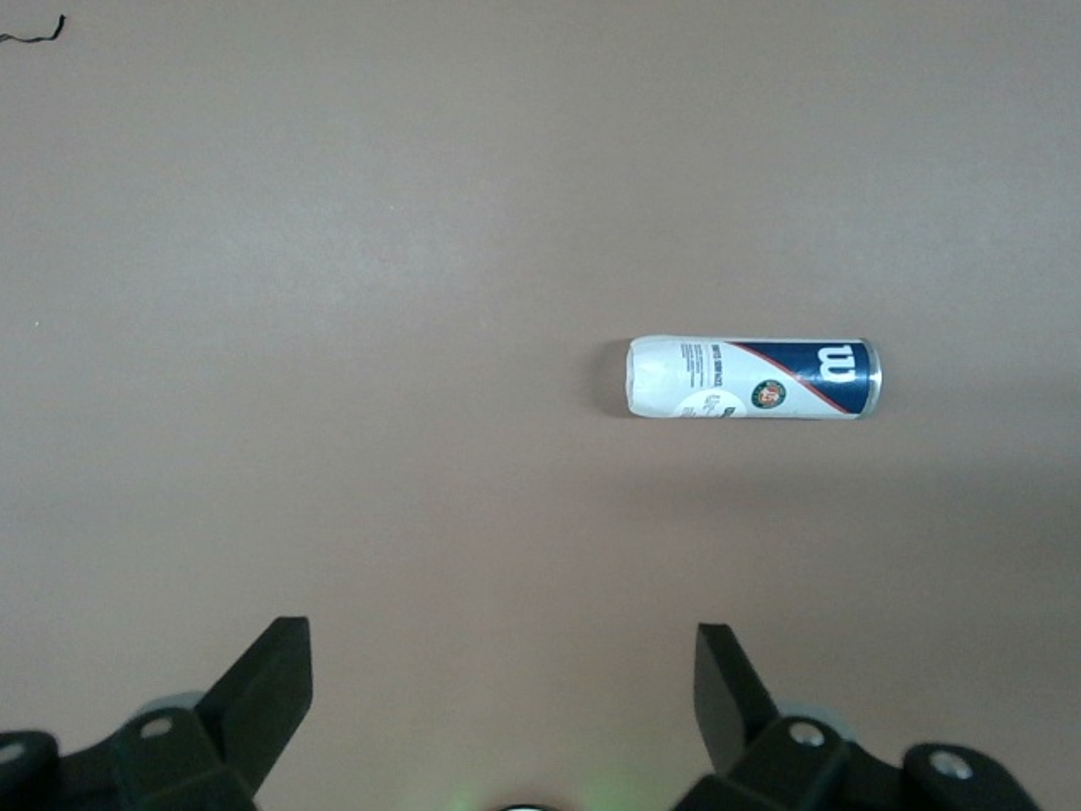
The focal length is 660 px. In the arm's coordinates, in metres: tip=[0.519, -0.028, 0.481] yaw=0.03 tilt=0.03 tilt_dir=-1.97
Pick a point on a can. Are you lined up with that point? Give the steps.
Can: at (681, 375)
Going straight down, the gripper lands at: (541, 420)
Gap right in the picture ≈ 0.123 m
Gap up in the picture ≈ 0.046 m
Picture right, in the arm's axes = (cos(yaw), sin(yaw)) = (cos(0.03), sin(0.03)) = (1.000, 0.030)
Picture up, in the arm's axes = (-sin(yaw), cos(yaw)) = (-0.030, 1.000)
Move = gap right · picture right + gap up · picture up = 0.123 · (1.000, 0.030) + 0.046 · (-0.030, 1.000) = (0.122, 0.050) m
Target = tip + move = (0.519, -0.028) + (0.122, 0.050) = (0.641, 0.022) m
Length of the move = √(0.122² + 0.050²) = 0.132 m
Lined up (within 0.02 m)? 0.132 ≥ 0.02, so no
